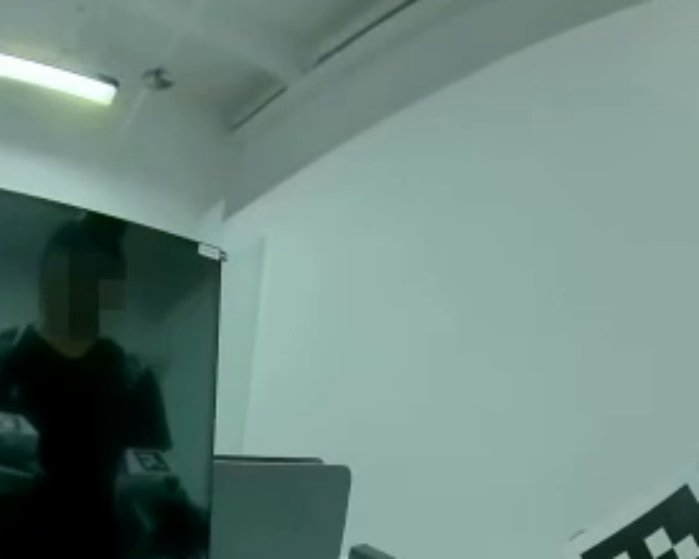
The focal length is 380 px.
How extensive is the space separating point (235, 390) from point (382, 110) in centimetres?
207.3

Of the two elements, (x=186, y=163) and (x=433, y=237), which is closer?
(x=433, y=237)

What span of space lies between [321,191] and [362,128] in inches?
26.25

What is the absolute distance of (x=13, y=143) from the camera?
234.6cm

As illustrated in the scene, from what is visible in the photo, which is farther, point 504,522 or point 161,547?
point 504,522

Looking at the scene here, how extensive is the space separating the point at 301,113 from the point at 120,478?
11.487 ft

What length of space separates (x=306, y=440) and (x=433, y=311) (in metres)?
0.898

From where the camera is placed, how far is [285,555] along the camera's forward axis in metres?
0.413

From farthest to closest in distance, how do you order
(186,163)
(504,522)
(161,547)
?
1. (186,163)
2. (504,522)
3. (161,547)

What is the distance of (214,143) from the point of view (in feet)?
12.695

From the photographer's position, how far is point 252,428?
2.157 m

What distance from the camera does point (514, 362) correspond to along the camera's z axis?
4.675 ft

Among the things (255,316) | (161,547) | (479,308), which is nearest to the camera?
(161,547)

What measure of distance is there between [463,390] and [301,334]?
38.46 inches

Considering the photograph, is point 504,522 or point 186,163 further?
point 186,163

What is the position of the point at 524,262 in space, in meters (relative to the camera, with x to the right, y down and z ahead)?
(0.650, -0.082, 1.527)

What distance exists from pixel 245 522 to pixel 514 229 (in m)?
1.510

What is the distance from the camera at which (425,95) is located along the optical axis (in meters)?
2.469

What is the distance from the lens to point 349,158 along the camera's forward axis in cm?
234.9

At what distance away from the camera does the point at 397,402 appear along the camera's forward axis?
1.653 meters

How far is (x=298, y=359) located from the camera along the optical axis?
2.110 meters

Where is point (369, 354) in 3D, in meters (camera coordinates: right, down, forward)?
(0.102, 0.340, 1.830)

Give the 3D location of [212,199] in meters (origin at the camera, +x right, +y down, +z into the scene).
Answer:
(-1.264, -0.823, 3.685)
